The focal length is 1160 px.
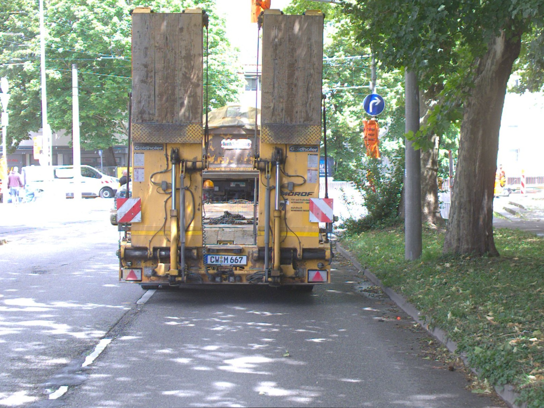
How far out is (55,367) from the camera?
9413 millimetres

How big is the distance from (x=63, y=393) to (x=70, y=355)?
171 centimetres

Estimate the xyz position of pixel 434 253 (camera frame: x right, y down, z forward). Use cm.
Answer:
(274, 83, 1972)

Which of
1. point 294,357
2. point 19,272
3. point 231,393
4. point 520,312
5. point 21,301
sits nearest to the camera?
point 231,393

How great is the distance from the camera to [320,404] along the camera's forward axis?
26.5 ft

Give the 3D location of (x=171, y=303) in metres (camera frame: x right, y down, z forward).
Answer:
(-1.22, 1.20, 14.19)

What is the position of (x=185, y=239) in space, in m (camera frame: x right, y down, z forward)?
(-1.00, 0.41, 13.38)

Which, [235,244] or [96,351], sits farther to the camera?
[235,244]

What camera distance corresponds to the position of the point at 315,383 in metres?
8.91

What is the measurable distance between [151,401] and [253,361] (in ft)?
6.10

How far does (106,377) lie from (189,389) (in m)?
0.81

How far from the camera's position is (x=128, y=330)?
11.7 metres

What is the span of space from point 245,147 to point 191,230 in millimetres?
11307

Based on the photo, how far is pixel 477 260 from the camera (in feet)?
52.6

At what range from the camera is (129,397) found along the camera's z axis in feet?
26.7

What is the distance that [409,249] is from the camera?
824 inches

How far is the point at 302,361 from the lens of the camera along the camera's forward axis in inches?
390

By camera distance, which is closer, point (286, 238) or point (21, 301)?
point (286, 238)

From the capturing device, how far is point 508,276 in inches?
584

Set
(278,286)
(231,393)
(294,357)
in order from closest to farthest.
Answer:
(231,393)
(294,357)
(278,286)

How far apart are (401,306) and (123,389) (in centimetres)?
622

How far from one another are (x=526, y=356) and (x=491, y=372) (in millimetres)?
283

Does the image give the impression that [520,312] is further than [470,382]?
Yes
